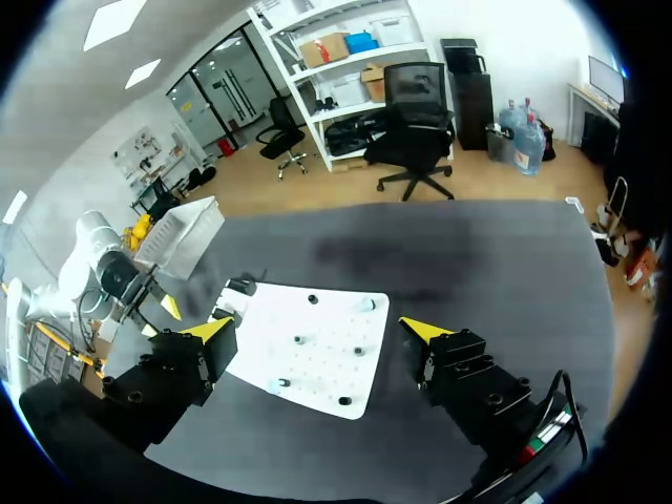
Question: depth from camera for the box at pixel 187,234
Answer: 47.5 cm

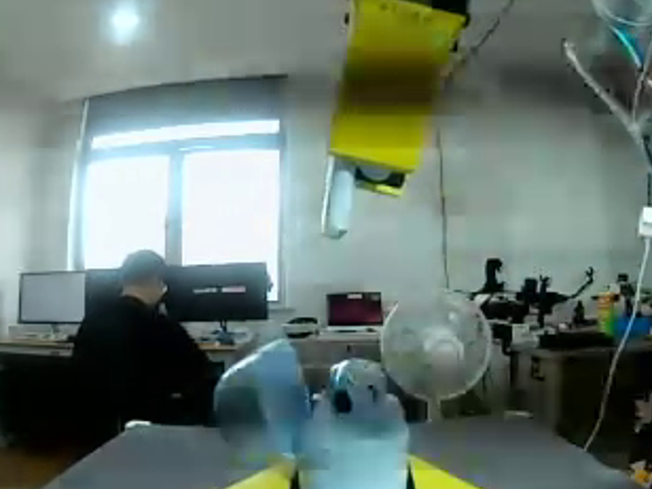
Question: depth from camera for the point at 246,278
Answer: 238.3 cm

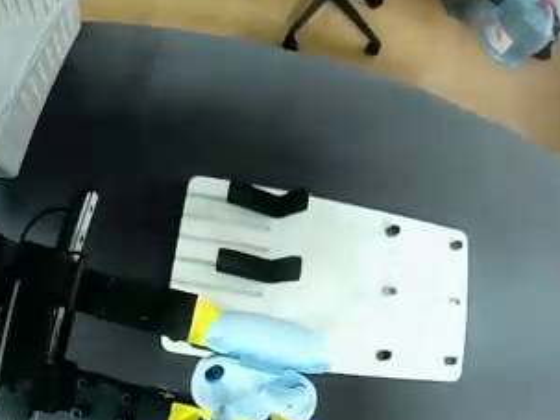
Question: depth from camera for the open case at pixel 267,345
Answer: 13.9 cm

